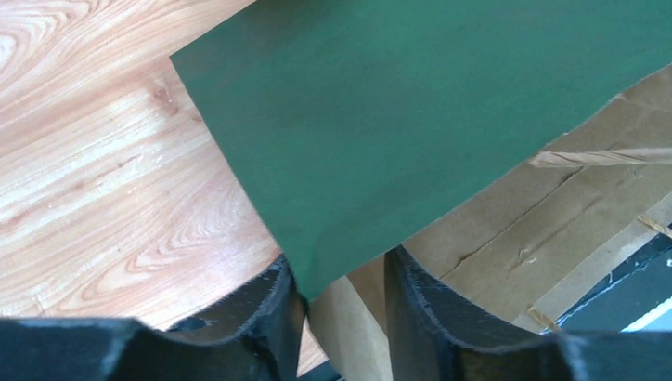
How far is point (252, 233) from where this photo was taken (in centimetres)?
37.2

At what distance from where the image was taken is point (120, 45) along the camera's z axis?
0.349 metres

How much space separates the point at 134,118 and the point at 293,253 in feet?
0.957

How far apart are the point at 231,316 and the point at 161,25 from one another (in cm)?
34.7

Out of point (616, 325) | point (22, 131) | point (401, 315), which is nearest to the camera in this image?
point (401, 315)

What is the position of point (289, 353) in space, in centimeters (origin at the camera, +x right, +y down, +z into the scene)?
(-1.2, 4.1, 9.9)

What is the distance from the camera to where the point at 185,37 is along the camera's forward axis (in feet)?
1.171

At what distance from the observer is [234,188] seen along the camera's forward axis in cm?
36.8

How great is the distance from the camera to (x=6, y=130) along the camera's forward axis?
0.338 m

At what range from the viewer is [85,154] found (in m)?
0.348

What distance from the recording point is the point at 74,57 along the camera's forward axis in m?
0.344

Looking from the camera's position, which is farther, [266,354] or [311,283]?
[311,283]

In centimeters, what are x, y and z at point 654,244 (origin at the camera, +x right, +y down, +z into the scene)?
(36.3, 6.2, 43.8)

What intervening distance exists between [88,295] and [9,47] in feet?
0.705

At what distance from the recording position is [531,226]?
0.681 ft

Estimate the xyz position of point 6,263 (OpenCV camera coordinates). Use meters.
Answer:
(-0.276, 0.061, 0.342)

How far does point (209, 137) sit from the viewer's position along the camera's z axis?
1.191ft

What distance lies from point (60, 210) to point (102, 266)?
58 millimetres

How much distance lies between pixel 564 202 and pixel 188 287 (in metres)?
0.310

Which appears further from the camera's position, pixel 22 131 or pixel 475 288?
pixel 22 131

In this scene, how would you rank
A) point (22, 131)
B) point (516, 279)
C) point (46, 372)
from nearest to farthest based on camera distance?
point (46, 372) < point (516, 279) < point (22, 131)

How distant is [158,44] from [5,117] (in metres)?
0.137
